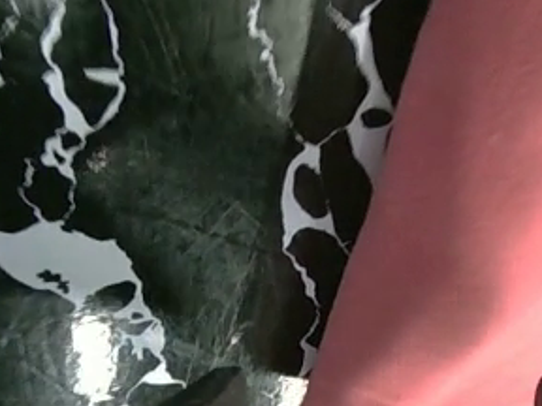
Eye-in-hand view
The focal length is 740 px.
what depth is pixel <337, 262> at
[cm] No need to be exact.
Pixel <337, 262> sits about 17 cm away.
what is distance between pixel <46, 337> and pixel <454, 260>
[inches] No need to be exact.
Around 3 in.
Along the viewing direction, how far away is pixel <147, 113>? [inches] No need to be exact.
Pixel <147, 113> sits about 5 in away.
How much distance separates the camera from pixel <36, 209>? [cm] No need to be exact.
Somewhere near 13 cm.
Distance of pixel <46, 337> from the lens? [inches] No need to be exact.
Around 6 in.
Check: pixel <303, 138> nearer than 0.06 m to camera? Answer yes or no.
no
